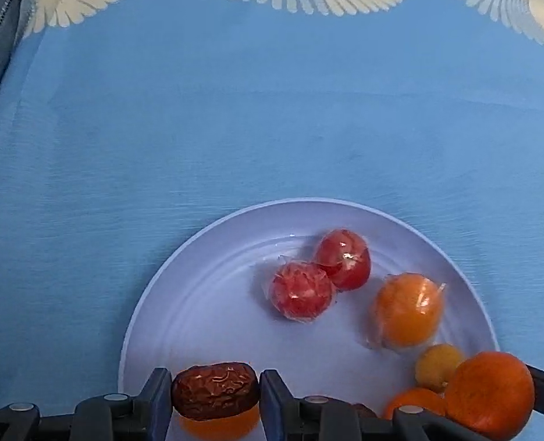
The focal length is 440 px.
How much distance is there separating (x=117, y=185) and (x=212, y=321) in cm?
11.0

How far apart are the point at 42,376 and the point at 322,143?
0.227m

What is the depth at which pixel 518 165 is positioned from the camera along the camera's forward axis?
1.002 ft

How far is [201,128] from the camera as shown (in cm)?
28.9

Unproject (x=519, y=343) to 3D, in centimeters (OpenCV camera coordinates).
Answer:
(15.7, 7.0, 22.9)

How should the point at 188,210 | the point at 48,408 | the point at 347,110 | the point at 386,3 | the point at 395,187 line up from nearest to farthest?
the point at 48,408
the point at 188,210
the point at 395,187
the point at 347,110
the point at 386,3

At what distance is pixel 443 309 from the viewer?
225mm

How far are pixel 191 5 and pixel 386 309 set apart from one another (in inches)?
12.56

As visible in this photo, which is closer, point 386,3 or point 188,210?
point 188,210

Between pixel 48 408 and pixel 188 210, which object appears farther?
pixel 188 210

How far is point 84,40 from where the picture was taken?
1.091 feet

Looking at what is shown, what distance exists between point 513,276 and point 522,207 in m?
0.063

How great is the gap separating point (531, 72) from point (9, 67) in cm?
49.4

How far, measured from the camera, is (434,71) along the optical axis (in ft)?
1.141

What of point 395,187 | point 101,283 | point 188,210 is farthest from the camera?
point 395,187

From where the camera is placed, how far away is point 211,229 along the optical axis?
0.221 meters

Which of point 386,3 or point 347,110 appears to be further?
point 386,3

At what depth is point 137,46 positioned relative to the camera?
33.1cm

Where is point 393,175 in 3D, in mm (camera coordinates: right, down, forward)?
(82, -31, 285)

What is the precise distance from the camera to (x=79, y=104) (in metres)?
0.291

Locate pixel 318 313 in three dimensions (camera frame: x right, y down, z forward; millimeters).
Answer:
(24, 46, 215)

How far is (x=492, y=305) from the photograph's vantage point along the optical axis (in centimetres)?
24.1

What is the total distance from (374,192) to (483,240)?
8.1 cm
